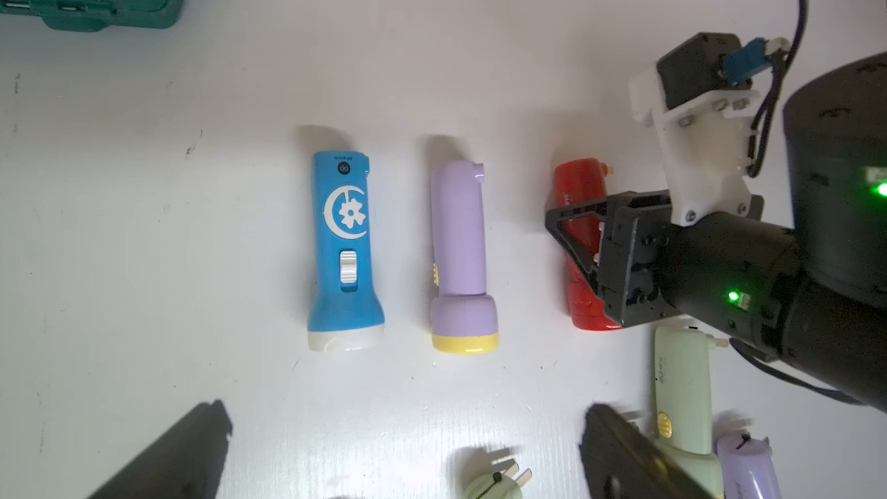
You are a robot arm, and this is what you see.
Along where the gripper points, the separation between its tips and the blue flashlight near 346,251 is 4.9 inches.
Measured at the fingertips, my distance to the purple flashlight near 459,251 is 6.2 inches.
Laterally, the blue flashlight near 346,251 lies away from the gripper tips by 1.4 inches to the left.
